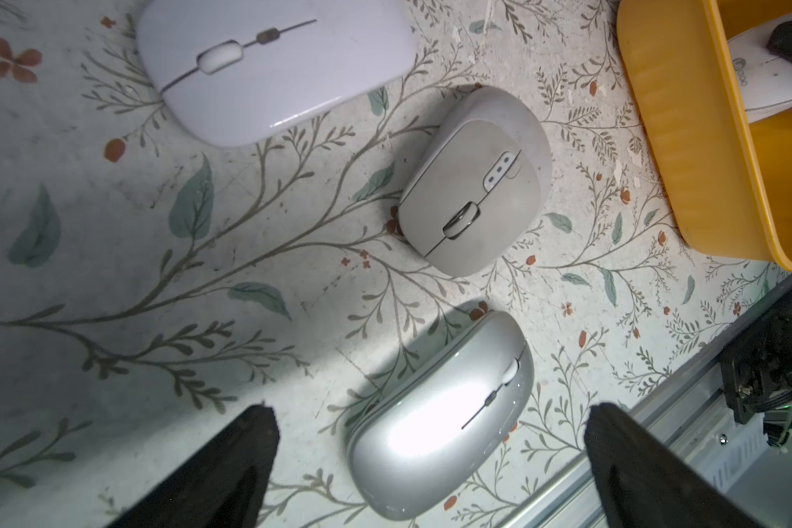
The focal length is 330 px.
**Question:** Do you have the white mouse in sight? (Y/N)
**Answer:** Y

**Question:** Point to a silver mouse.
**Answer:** column 445, row 453

